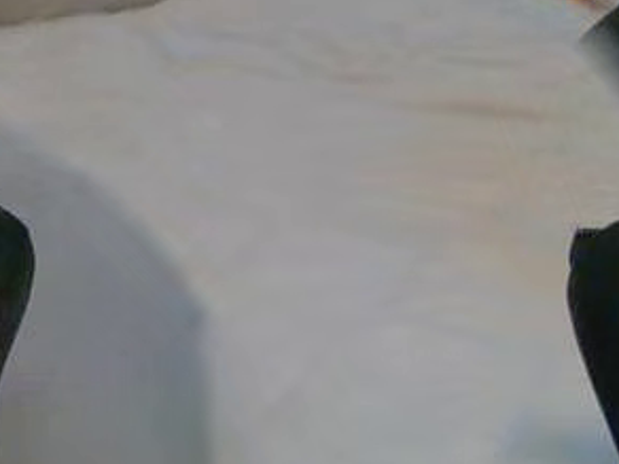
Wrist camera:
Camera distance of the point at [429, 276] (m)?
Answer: 0.536 meters
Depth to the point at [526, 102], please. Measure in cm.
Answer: 75.6 centimeters
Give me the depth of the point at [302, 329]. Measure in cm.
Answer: 49.4 centimeters
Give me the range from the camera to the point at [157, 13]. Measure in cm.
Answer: 104.5 centimeters
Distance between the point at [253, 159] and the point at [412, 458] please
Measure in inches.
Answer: 13.6 inches
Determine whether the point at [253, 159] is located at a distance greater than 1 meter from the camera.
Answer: no
